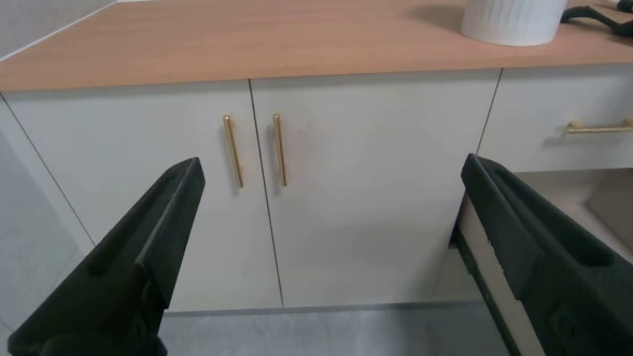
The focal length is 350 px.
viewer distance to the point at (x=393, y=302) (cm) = 100.8
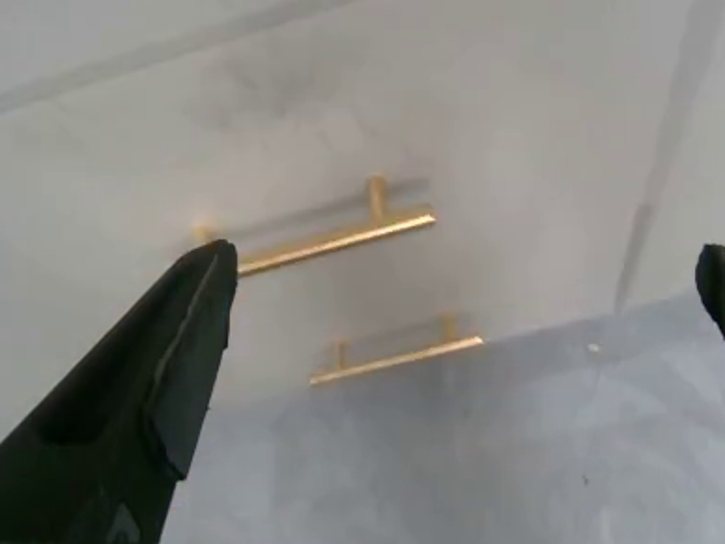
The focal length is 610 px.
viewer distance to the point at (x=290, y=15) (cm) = 22.9
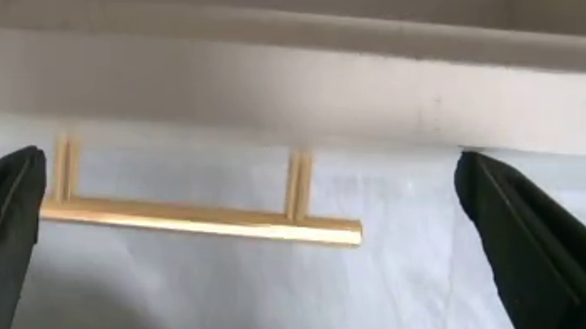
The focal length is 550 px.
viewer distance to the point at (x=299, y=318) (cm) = 31.3
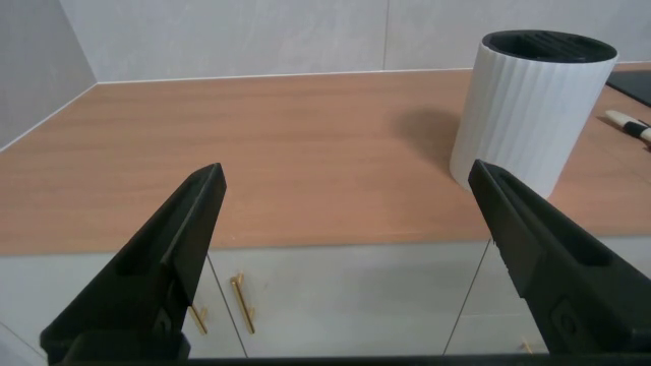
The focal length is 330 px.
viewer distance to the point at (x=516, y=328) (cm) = 64.3
